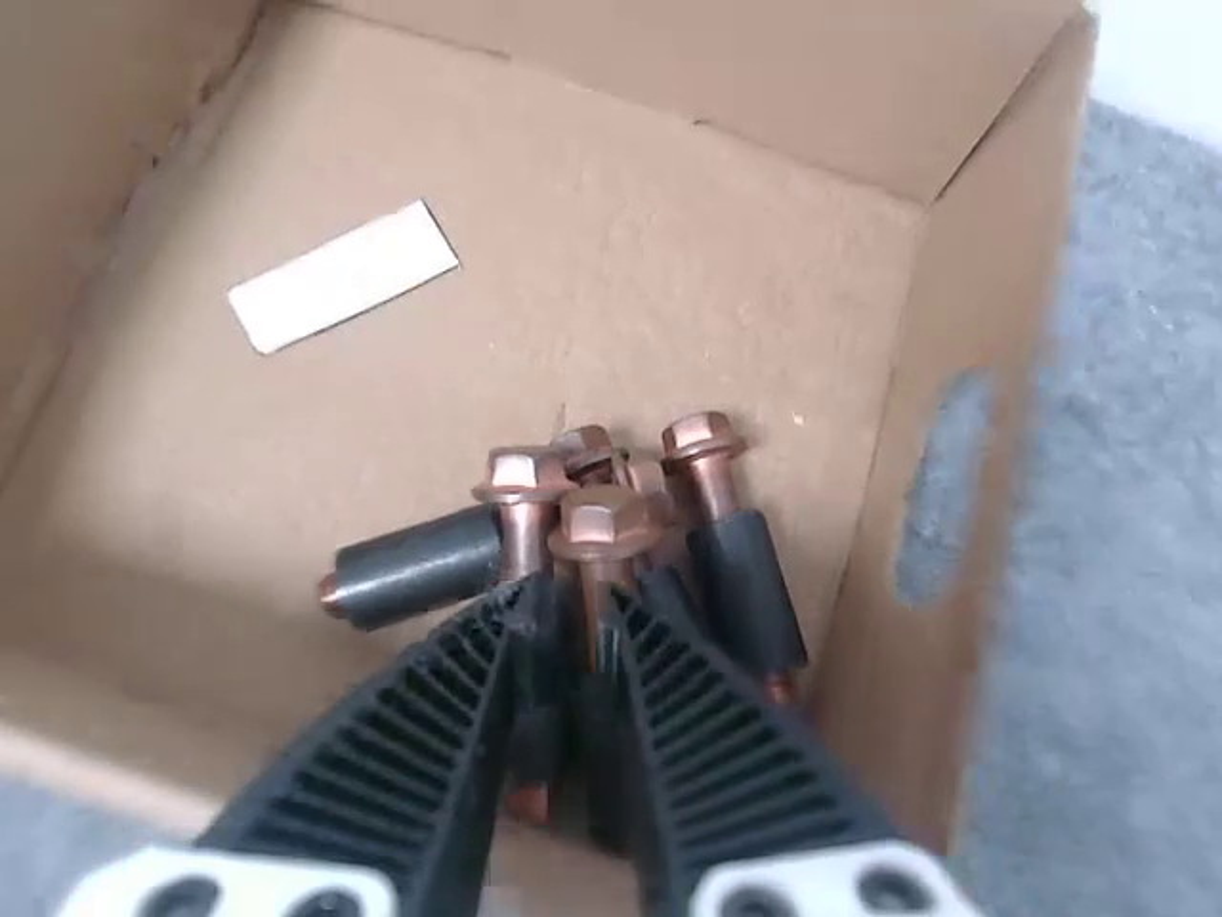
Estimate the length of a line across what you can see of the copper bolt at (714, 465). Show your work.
Actual size: about 2.1 cm
Opposite edges: (679, 420), (736, 494)
Size in pixels = sqrt((736 - 679)^2 + (494 - 420)^2) = 93 px
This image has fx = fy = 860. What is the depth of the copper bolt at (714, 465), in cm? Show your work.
Distance from the camera = focal length * actual size / size in pixels = 860 * 2.1 / 93 = 19.4 cm
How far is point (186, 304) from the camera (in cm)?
19.9
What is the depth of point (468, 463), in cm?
19.7
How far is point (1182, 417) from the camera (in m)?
0.225
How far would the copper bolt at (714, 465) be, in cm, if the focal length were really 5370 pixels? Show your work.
Distance from the camera = focal length * actual size / size in pixels = 5370 * 2.1 / 93 = 121.3 cm
